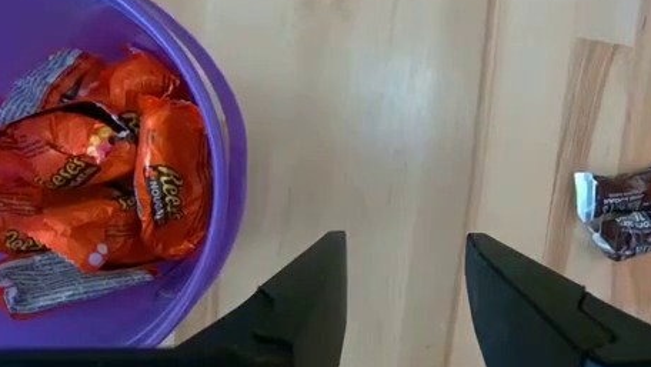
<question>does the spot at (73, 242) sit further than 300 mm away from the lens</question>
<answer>No.</answer>
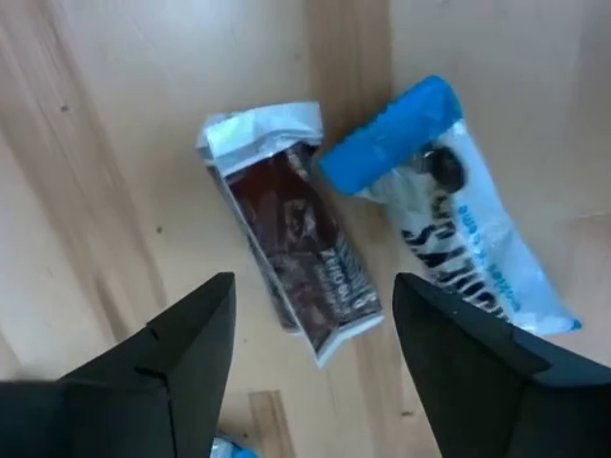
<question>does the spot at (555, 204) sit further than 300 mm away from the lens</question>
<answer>No.</answer>
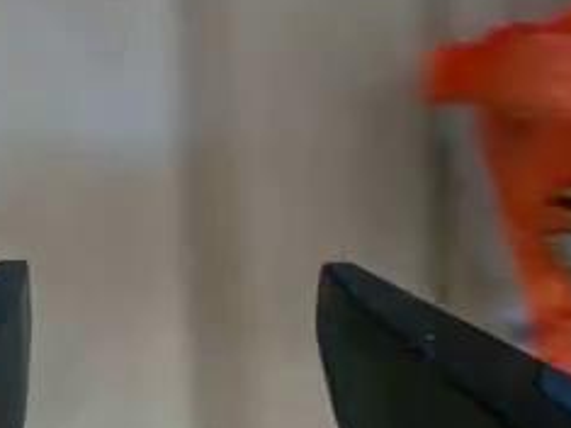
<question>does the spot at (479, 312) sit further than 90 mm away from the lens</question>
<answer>Yes.</answer>
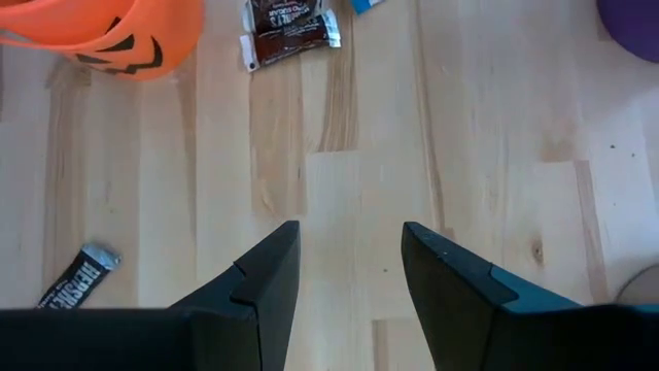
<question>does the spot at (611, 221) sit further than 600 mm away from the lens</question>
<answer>No.</answer>
